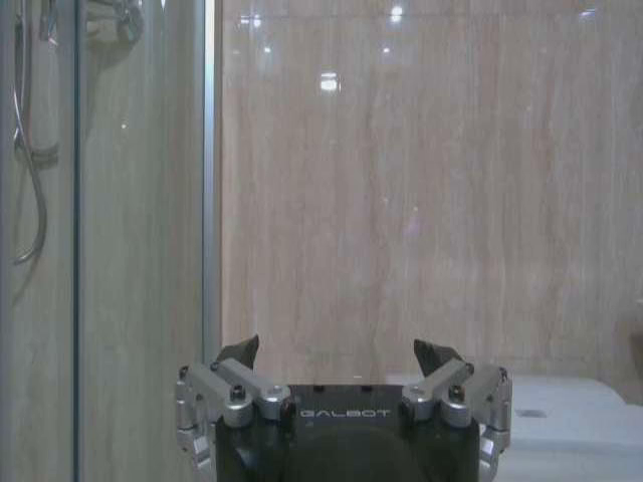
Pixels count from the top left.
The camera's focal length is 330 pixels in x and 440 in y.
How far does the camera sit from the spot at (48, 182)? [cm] Depth: 76.4 cm.
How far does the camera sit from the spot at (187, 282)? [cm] Depth: 70.3 cm.
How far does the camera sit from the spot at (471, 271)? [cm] Depth: 72.6 cm.
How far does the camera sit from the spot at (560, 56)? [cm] Depth: 70.1 cm.
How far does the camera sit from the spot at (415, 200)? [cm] Depth: 73.0 cm.
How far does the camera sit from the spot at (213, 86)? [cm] Depth: 71.8 cm.
